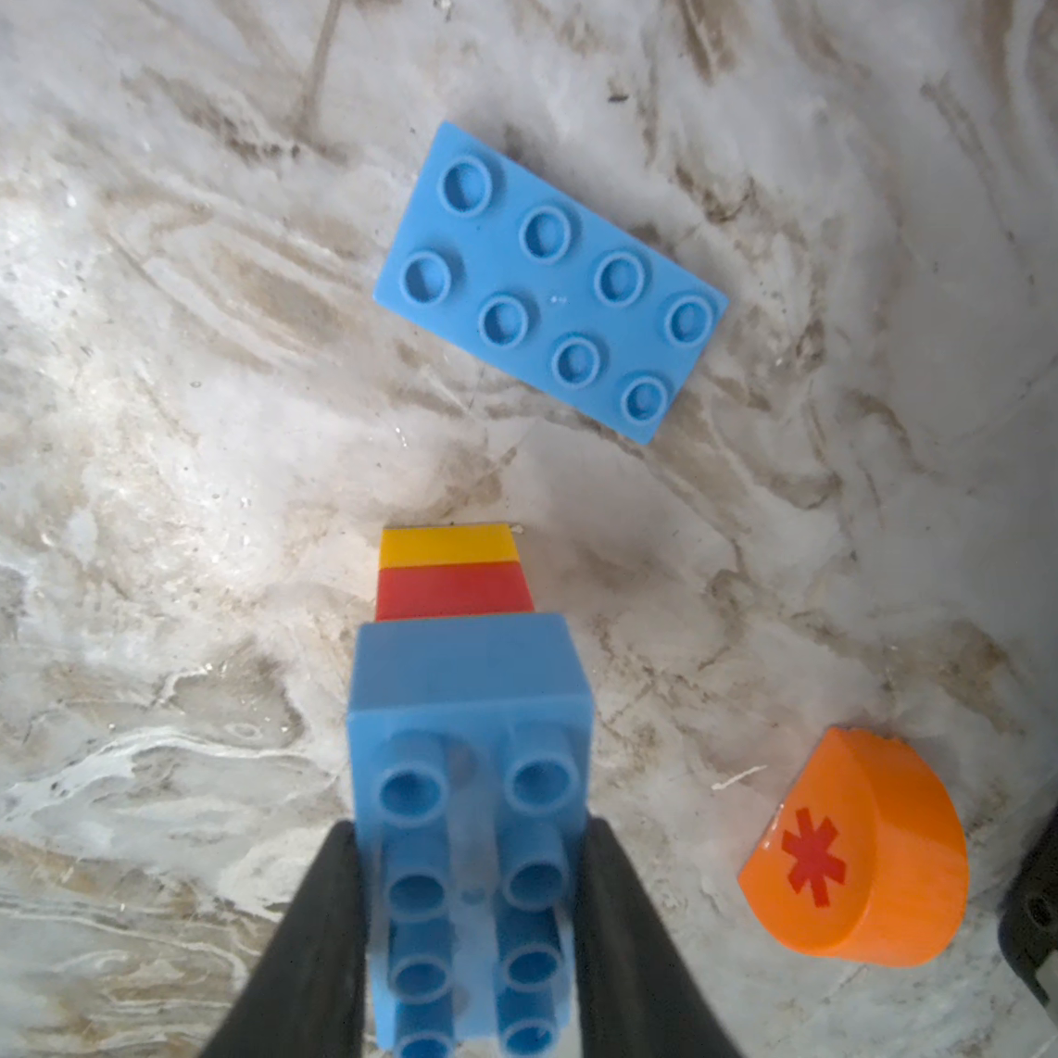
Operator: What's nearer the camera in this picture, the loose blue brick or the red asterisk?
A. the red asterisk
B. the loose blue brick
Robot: B
